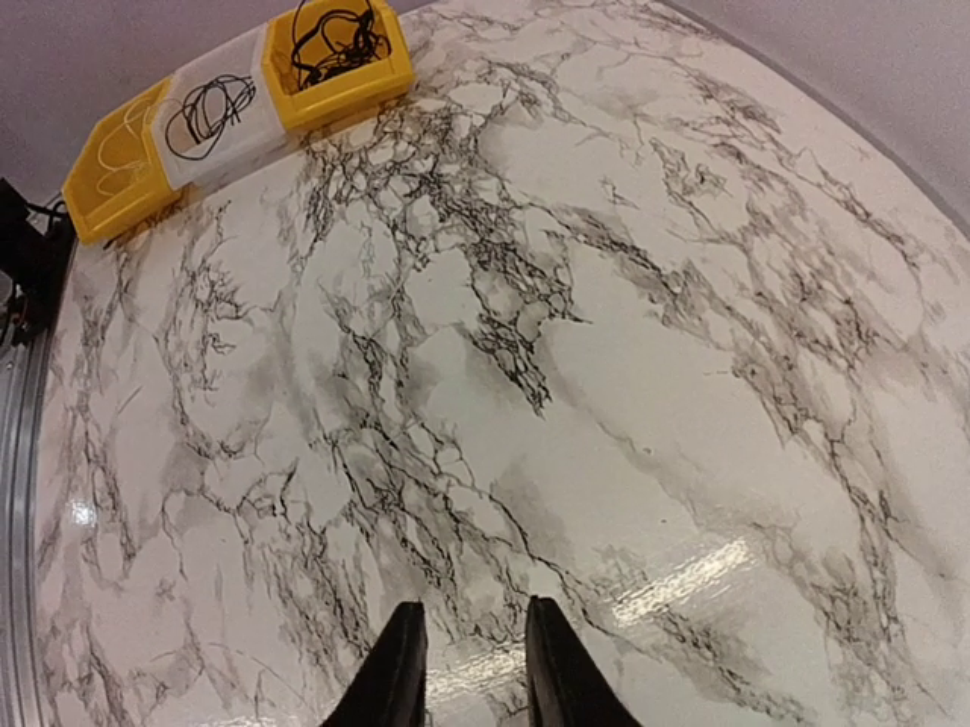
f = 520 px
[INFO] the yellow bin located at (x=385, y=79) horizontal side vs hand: left
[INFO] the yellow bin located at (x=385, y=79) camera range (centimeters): 39.0
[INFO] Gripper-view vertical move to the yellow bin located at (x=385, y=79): up
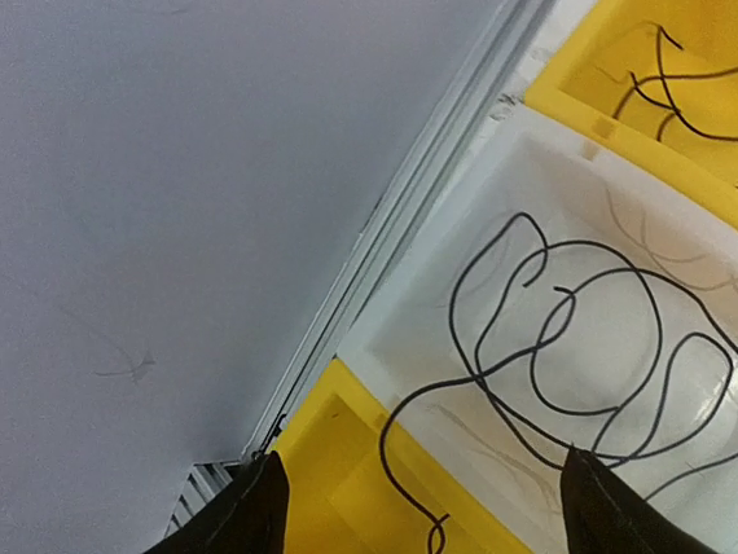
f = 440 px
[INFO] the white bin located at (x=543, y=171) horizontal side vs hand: right
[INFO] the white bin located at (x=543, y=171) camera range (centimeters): 16.6
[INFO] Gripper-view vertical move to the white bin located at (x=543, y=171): up
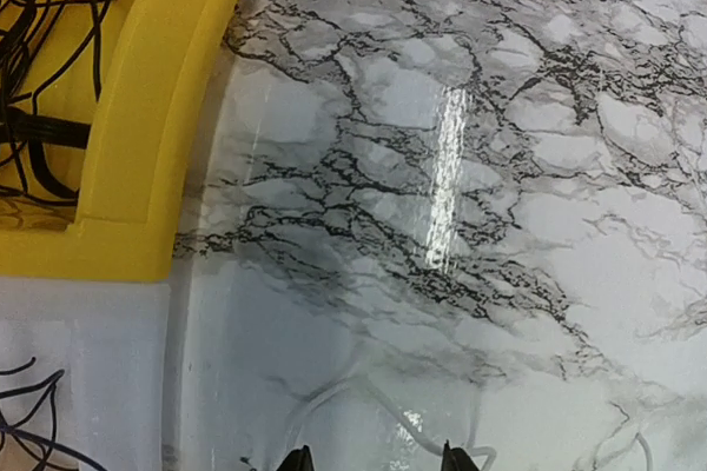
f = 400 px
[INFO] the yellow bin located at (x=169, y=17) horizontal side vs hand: left
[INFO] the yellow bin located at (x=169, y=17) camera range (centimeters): 8.2
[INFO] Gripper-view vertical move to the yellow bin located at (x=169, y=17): up
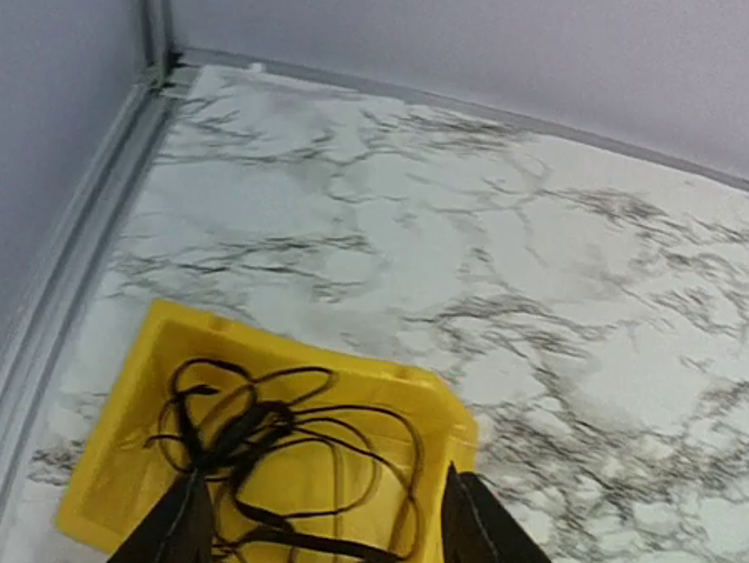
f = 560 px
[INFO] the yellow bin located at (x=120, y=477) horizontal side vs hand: left
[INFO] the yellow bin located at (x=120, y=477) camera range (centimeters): 23.5
